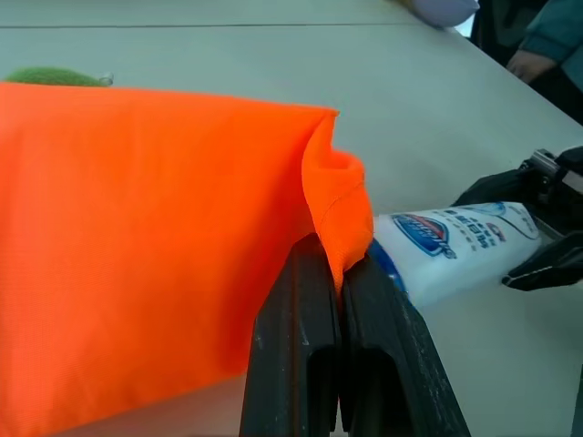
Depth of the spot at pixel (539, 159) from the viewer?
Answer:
That's 21.0 cm.
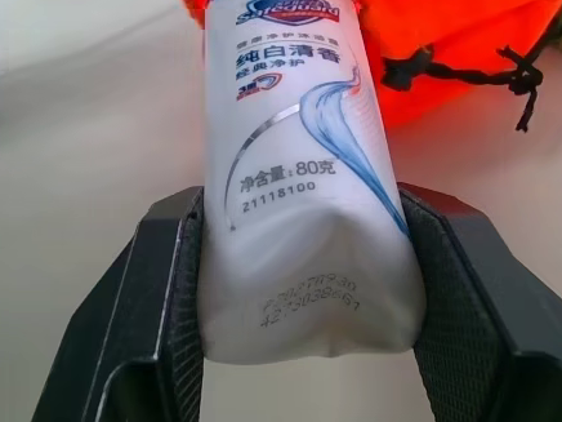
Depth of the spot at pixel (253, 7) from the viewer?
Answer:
That's 11.4 cm.
